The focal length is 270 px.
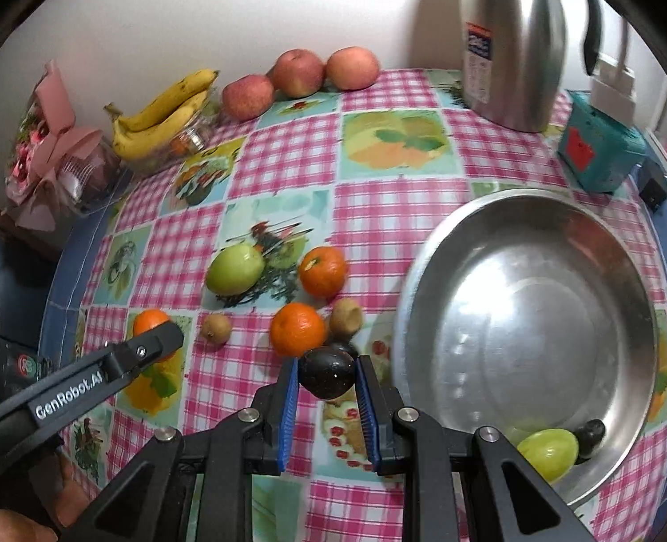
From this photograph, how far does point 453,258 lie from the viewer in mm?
177

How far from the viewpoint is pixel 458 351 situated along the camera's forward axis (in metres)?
0.166

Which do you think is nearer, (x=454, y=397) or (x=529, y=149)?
(x=454, y=397)

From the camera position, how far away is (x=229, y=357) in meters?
0.206

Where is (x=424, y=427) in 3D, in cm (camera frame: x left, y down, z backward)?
(-2.7, 4.5, -6.7)

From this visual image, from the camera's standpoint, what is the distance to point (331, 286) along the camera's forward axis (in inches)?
7.37

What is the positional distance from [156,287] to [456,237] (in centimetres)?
30.0

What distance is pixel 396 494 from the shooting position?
5.28 inches

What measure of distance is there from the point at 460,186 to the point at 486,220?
5.9 centimetres

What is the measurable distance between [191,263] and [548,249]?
1.113ft

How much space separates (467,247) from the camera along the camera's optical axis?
180mm

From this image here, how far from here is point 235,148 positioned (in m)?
0.324

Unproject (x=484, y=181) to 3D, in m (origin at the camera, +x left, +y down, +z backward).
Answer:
(-0.139, -0.086, -0.215)

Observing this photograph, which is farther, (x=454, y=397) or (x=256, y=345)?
(x=256, y=345)

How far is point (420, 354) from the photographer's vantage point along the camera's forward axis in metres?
0.157

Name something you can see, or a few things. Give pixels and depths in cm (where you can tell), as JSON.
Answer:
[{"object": "teal box", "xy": [601, 142]}, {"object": "steel kettle", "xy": [514, 55]}, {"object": "green mango", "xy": [235, 275], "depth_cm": 20.2}, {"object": "dark round fruit", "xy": [326, 372], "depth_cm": 11.4}, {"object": "small dark fruit", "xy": [590, 432]}, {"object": "wrapped pink bouquet", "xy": [54, 153]}]

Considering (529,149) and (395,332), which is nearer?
(395,332)

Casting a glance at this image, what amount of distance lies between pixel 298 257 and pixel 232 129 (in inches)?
10.85
